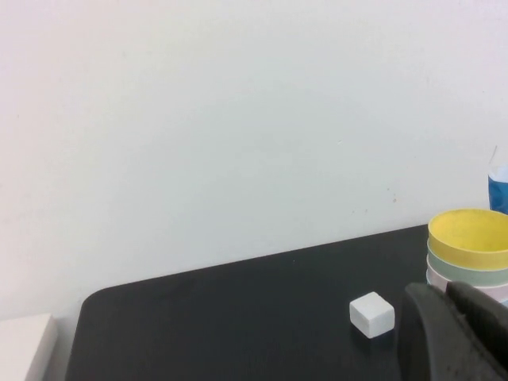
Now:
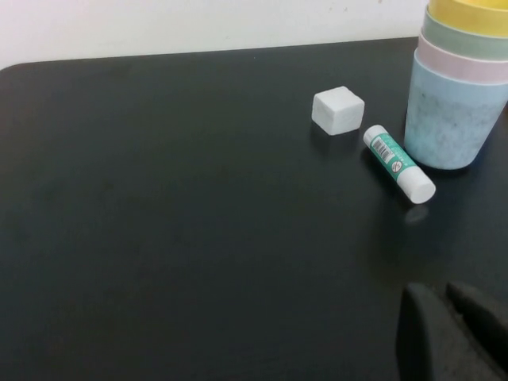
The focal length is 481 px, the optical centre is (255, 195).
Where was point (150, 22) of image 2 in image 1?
[206, 243]
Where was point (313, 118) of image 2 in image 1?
[351, 321]
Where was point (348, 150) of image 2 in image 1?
[387, 353]
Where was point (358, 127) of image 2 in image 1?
[392, 328]
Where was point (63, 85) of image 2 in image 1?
[139, 308]
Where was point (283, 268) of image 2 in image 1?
out of view
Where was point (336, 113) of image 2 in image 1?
[370, 320]
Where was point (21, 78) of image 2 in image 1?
[105, 304]
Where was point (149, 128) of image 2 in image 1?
[213, 346]
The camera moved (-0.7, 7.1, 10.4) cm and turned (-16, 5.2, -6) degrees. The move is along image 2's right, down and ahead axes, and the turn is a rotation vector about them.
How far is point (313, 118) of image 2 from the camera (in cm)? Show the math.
Match in image 1: (351, 321)
Lens distortion: small
With the camera's turn undone = (351, 321) rotated by (16, -5.2, 6) degrees = (297, 190)
Disparity in y = 190 - 118 = 72 px
Pixels from centre = 190 - 195 = -5 px
Depth = (focal length · move down - pixels from centre · move ahead) / disparity = (481 · 7.1 - (-5) · 10.4) / 72 = (3415.1 - (-52)) / 72 = 3467.1 / 72 = 48.2 cm
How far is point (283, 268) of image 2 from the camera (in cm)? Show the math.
Match in image 1: out of view, so can't triangulate
Estimated depth ≈ 33.4 cm
